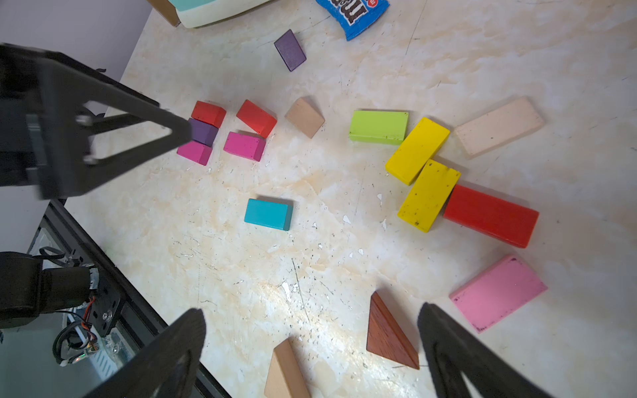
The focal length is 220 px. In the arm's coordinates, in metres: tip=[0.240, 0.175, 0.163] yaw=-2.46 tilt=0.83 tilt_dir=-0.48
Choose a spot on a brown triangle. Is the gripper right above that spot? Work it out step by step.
Brown triangle: pixel (388, 342)
Going straight down, the gripper lands at: (369, 285)
Gap right in the picture ≈ 0.018 m
Gap up in the picture ≈ -0.039 m
Picture right, in the arm's axes = (cos(yaw), sin(yaw)) = (cos(-2.46), sin(-2.46)) = (-0.777, -0.630)
Picture up, in the arm's axes = (-sin(yaw), cos(yaw)) = (0.630, -0.777)
Move = gap right · picture right + gap up · picture up = 0.018 · (-0.777, -0.630) + (-0.039) · (0.630, -0.777) = (-0.039, 0.019) m
Target = tip + move = (0.240, 0.175) + (-0.039, 0.019) = (0.201, 0.194) m
Length of the move = √((-0.039)² + 0.019²) = 0.043 m
Lined up (within 0.02 m)? 0.043 ≥ 0.02, so no
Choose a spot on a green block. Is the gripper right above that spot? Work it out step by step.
Green block: pixel (377, 126)
Going straight down, the gripper lands at: (369, 285)
Gap right in the picture ≈ 0.020 m
Gap up in the picture ≈ 0.155 m
Picture right, in the arm's axes = (cos(yaw), sin(yaw)) = (cos(-2.46), sin(-2.46)) = (-0.777, -0.630)
Picture up, in the arm's axes = (-sin(yaw), cos(yaw)) = (0.630, -0.777)
Move = gap right · picture right + gap up · picture up = 0.020 · (-0.777, -0.630) + 0.155 · (0.630, -0.777) = (0.082, -0.133) m
Target = tip + move = (0.240, 0.175) + (0.082, -0.133) = (0.322, 0.042) m
Length of the move = √(0.082² + (-0.133)²) = 0.156 m
Lined up (within 0.02 m)? 0.156 ≥ 0.02, so no
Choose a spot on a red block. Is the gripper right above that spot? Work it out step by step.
Red block: pixel (496, 217)
Going straight down, the gripper lands at: (369, 285)
Gap right in the picture ≈ 0.111 m
Gap up in the picture ≈ 0.056 m
Picture right, in the arm's axes = (cos(yaw), sin(yaw)) = (cos(-2.46), sin(-2.46)) = (-0.777, -0.630)
Picture up, in the arm's axes = (-sin(yaw), cos(yaw)) = (0.630, -0.777)
Move = gap right · picture right + gap up · picture up = 0.111 · (-0.777, -0.630) + 0.056 · (0.630, -0.777) = (-0.051, -0.113) m
Target = tip + move = (0.240, 0.175) + (-0.051, -0.113) = (0.189, 0.062) m
Length of the move = √((-0.051)² + (-0.113)²) = 0.124 m
Lined up (within 0.02 m)? 0.124 ≥ 0.02, so no
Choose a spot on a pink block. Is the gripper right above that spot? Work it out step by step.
Pink block: pixel (507, 285)
Going straight down, the gripper lands at: (369, 285)
Gap right in the picture ≈ 0.110 m
Gap up in the picture ≈ 0.006 m
Picture right, in the arm's axes = (cos(yaw), sin(yaw)) = (cos(-2.46), sin(-2.46)) = (-0.777, -0.630)
Picture up, in the arm's axes = (-sin(yaw), cos(yaw)) = (0.630, -0.777)
Move = gap right · picture right + gap up · picture up = 0.110 · (-0.777, -0.630) + 0.006 · (0.630, -0.777) = (-0.082, -0.074) m
Target = tip + move = (0.240, 0.175) + (-0.082, -0.074) = (0.158, 0.101) m
Length of the move = √((-0.082)² + (-0.074)²) = 0.110 m
Lined up (within 0.02 m)? 0.110 ≥ 0.02, so no
